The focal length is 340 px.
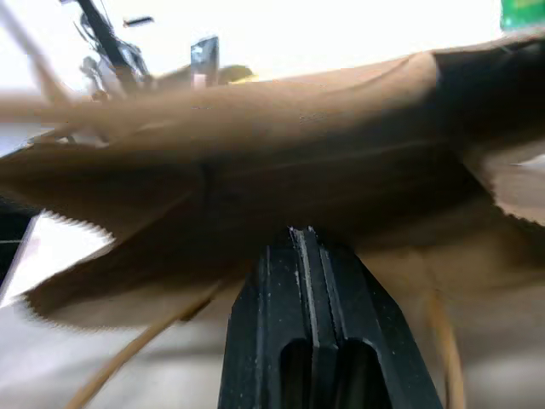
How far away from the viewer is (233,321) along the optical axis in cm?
6.4

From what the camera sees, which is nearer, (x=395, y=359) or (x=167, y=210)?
(x=395, y=359)

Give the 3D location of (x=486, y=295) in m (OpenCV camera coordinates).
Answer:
(0.054, 0.023, 0.083)

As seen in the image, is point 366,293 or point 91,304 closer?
point 366,293

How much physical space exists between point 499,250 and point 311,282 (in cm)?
5.3

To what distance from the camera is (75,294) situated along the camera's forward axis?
9.8 cm

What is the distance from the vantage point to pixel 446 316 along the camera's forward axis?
8.3 cm

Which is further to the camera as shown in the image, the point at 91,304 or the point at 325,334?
the point at 91,304

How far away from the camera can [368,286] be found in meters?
0.07

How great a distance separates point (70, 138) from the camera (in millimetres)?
77

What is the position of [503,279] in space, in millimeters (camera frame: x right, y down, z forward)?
(58, 19, 82)

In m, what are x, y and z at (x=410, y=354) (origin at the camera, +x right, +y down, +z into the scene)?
(0.024, 0.026, 0.057)

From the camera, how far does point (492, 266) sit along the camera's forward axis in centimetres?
8.4

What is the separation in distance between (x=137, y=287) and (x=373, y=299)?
0.232 ft

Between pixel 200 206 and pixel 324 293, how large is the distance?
4.9 cm

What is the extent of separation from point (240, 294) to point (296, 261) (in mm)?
14

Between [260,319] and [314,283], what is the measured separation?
0.046ft

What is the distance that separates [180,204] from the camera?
97mm

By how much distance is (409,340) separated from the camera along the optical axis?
61 millimetres

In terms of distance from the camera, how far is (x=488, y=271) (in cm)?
8.5
